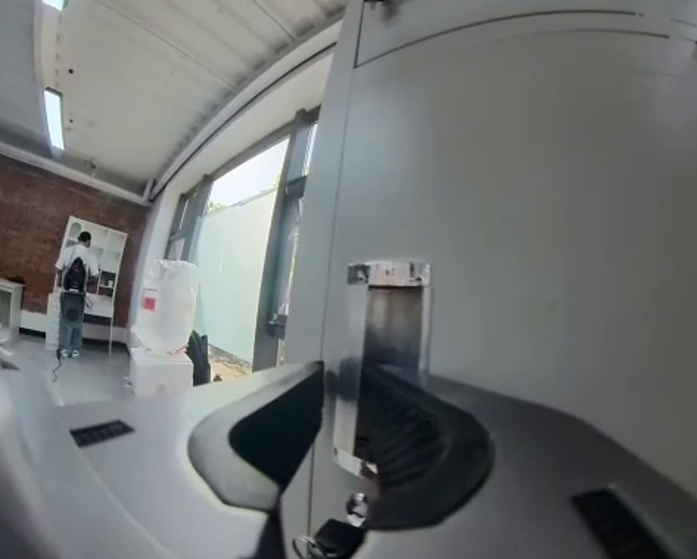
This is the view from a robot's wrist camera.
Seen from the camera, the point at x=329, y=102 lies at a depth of 0.5 feet.
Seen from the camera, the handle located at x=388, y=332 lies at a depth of 0.3 feet.
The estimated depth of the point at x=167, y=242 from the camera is 8.7 feet.
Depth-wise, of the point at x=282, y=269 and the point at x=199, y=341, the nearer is the point at x=282, y=269.
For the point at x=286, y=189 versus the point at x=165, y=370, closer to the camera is the point at x=165, y=370.
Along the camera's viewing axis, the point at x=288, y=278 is 4.1 feet out.
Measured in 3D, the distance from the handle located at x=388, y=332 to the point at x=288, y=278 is 4.0 feet.
